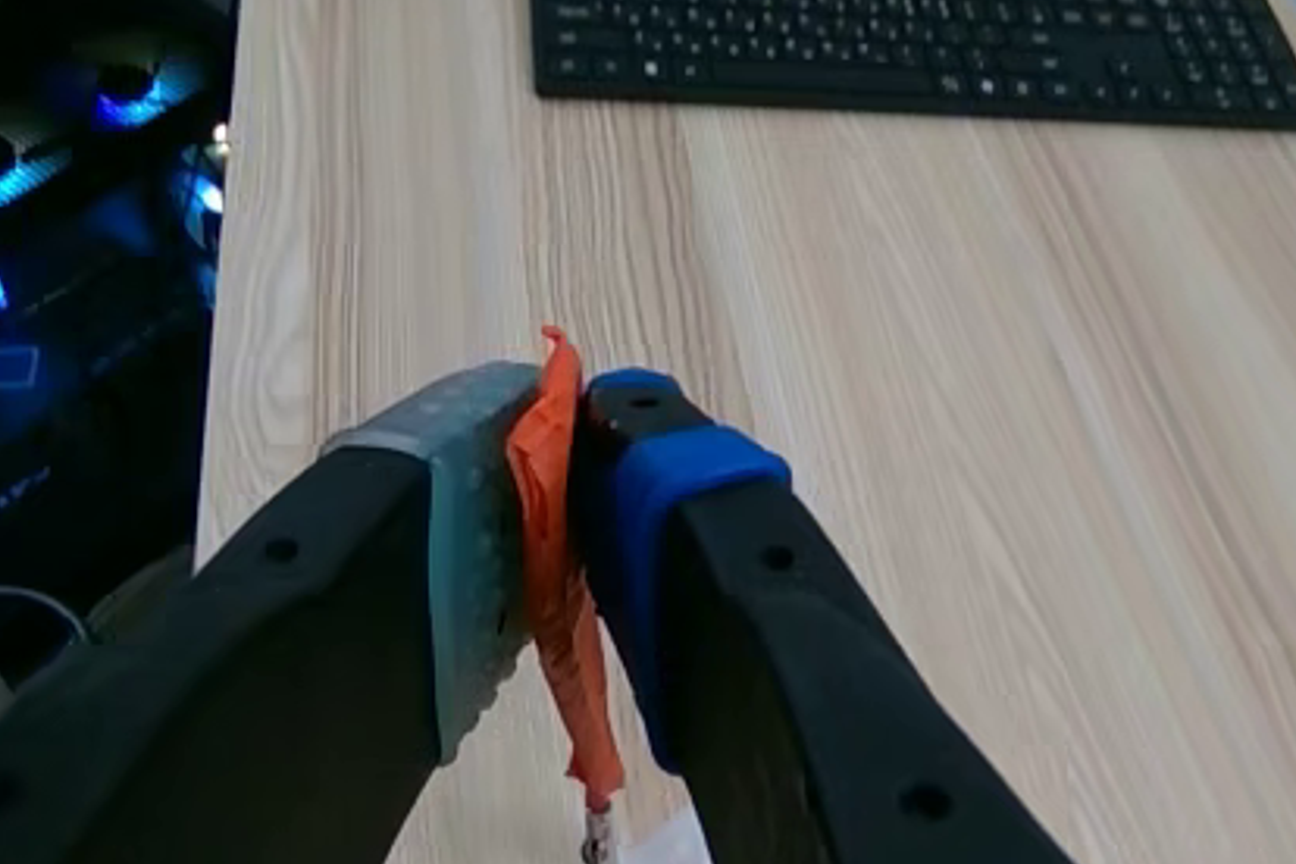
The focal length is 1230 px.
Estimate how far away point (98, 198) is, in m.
0.860
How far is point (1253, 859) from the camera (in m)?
0.392
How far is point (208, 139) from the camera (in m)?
0.923
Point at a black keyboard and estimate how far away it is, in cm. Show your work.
Location: (918, 29)
Opposite edges: (530, 14), (1290, 49)
Size in the image = √((1290 - 530)² + (49 - 14)²) = 761 px
Real size ≈ 40.6 cm
Distance from the camera = focal length × real size / size in the image = 1230 × 40.6 / 761 = 65.6 cm
